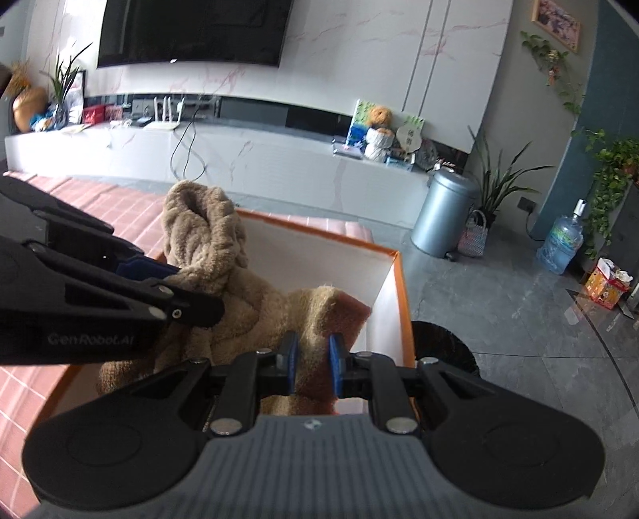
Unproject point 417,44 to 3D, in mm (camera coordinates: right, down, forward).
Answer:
(553, -1207, 1201)

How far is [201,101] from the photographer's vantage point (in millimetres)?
1445

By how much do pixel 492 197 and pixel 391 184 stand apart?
0.636 m

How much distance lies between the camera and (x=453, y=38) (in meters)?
1.144

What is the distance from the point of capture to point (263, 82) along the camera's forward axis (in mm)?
1396

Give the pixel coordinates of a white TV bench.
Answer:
(239, 156)

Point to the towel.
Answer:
[319,315]

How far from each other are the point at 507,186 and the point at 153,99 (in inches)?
86.08

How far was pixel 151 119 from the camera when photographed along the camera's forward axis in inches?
56.19

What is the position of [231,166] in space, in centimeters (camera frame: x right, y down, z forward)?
(-43.0, -53.5, 144.6)

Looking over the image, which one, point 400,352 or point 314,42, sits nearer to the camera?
point 400,352

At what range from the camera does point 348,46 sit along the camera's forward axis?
1.252 metres

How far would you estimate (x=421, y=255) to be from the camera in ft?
4.719

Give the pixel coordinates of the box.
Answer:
(383,288)

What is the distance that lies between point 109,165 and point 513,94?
2500 millimetres

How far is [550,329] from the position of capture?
1.149m

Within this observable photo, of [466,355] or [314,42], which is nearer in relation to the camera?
[466,355]

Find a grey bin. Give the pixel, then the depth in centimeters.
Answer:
(443, 211), 131.3 centimeters

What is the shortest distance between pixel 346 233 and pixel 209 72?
1.475 meters

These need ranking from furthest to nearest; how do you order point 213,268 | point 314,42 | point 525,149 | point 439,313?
point 525,149 → point 314,42 → point 439,313 → point 213,268

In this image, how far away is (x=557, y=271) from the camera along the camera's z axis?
5.522ft
